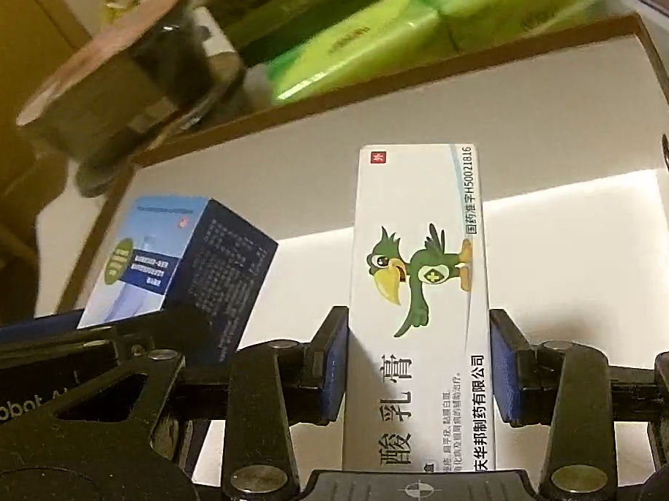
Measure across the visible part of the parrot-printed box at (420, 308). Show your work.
Real size ≈ 3.4 cm
Edges: (349, 308), (488, 308)
Size in the image = 488 − 349 = 139 px
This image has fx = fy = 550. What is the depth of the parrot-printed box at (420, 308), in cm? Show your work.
Depth = focal length × real size ÷ size in the image = 550 × 3.4 ÷ 139 = 13.5 cm
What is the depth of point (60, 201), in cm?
63.7
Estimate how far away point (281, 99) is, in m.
0.367
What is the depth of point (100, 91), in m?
0.396
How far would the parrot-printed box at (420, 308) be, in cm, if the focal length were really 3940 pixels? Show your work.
Depth = focal length × real size ÷ size in the image = 3940 × 3.4 ÷ 139 = 96.4 cm
